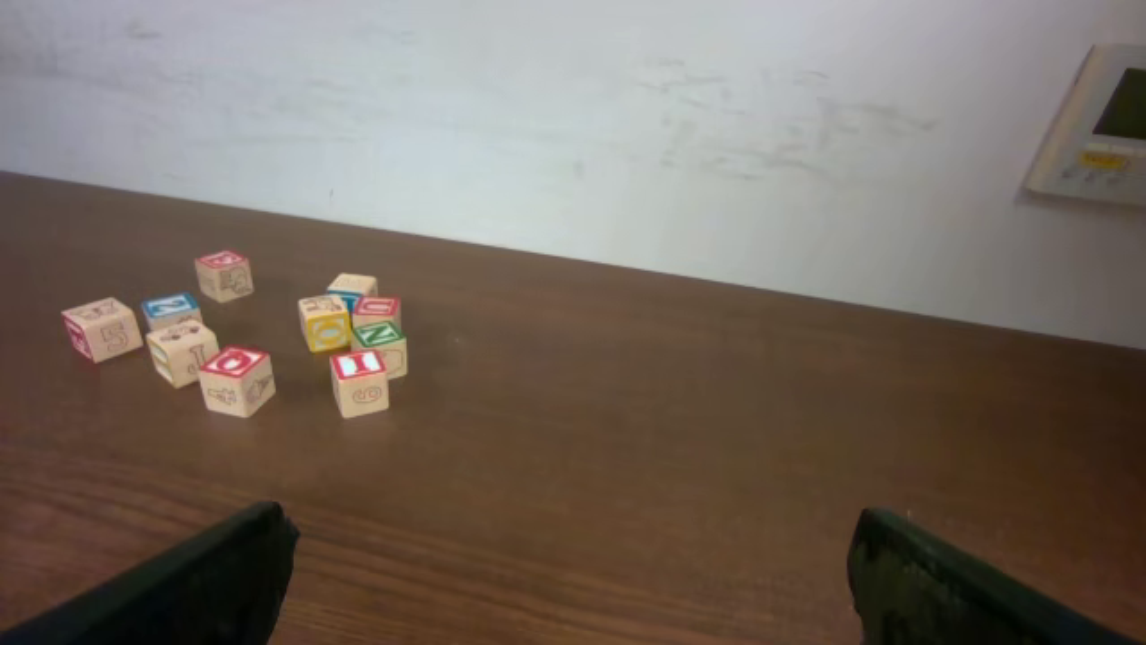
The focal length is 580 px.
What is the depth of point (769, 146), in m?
0.551
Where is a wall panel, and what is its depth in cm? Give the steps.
Location: (1093, 124)
Opposite edges: (1083, 200), (1095, 45)
Span in the image = sqrt((1095 - 1083)^2 + (200 - 45)^2) = 155 px
True span ≈ 13.3 cm
Distance = focal length * true span / span in the image = 580 * 13.3 / 155 = 49.8 cm
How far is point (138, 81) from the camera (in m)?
0.612
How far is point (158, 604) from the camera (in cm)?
6.5
